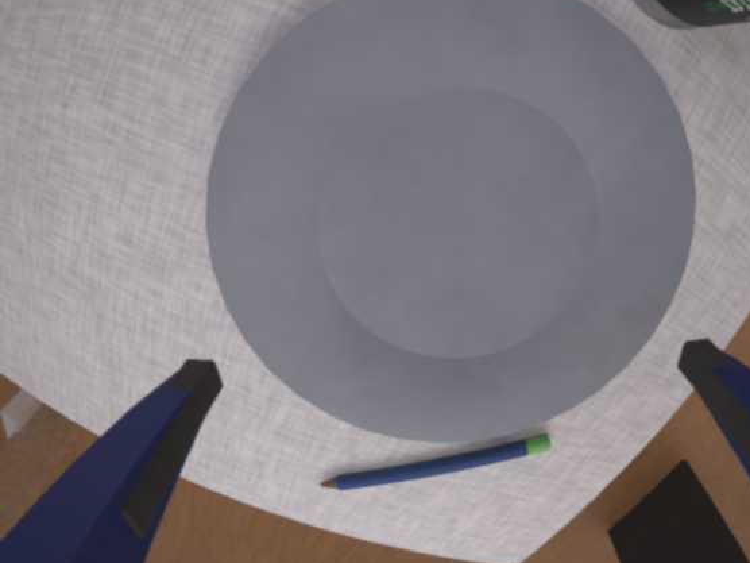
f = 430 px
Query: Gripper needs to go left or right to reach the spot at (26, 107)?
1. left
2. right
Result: 1
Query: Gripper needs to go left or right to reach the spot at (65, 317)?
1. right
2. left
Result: 2
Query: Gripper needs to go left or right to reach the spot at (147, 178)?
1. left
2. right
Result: 1
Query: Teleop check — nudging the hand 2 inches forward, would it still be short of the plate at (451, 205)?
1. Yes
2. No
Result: 1
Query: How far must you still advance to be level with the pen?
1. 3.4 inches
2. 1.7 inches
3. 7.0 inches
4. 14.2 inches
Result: 1
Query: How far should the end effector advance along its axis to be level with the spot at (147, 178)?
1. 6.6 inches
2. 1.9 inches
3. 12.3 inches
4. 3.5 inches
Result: 4
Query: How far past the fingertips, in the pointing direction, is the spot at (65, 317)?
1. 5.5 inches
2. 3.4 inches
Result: 2
